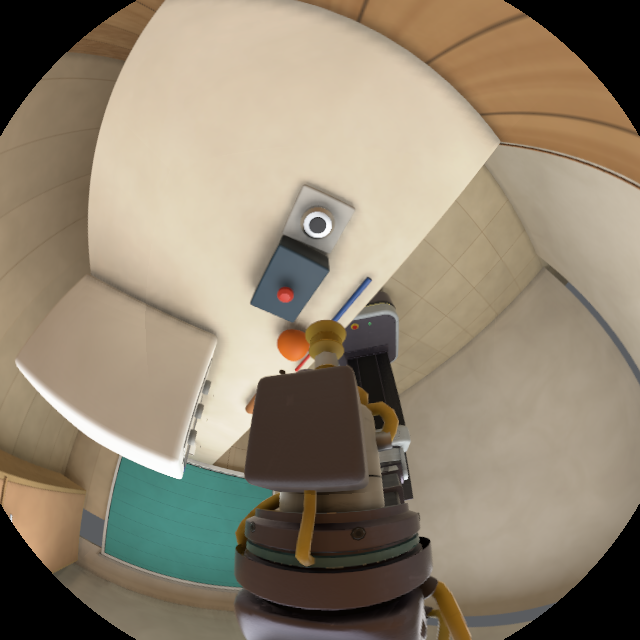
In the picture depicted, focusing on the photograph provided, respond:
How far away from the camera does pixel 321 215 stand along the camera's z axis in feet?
0.97

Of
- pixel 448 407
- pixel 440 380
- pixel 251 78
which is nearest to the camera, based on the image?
pixel 251 78

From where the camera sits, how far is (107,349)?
0.984 ft

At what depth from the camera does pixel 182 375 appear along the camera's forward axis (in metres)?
0.38

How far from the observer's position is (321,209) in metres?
0.29

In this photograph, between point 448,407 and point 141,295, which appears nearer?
point 141,295

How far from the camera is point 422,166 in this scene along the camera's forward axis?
265mm

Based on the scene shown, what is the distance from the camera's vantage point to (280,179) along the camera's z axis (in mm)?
286

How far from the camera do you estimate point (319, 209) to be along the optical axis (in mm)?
294

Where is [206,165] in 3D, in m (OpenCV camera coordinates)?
(-0.178, -0.243, 0.258)

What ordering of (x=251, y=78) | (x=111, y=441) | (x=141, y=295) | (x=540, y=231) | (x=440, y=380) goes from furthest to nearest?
(x=440, y=380) → (x=540, y=231) → (x=141, y=295) → (x=111, y=441) → (x=251, y=78)

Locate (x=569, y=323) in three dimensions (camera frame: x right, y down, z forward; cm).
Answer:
(197.0, 2.8, 94.7)

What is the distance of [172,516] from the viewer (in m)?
1.19

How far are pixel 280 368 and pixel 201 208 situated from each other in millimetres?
436

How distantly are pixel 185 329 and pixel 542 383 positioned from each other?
2.17 m

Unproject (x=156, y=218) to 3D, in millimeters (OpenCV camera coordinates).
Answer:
(-303, -188, 304)

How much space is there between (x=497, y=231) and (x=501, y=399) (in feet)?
4.40

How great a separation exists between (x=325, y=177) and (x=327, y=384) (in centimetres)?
32.3

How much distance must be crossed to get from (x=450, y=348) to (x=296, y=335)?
2.02 metres

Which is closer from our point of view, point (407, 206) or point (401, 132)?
point (401, 132)

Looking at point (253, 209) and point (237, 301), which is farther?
point (237, 301)

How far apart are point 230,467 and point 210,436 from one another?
1.37 meters

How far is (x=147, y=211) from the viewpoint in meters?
0.29
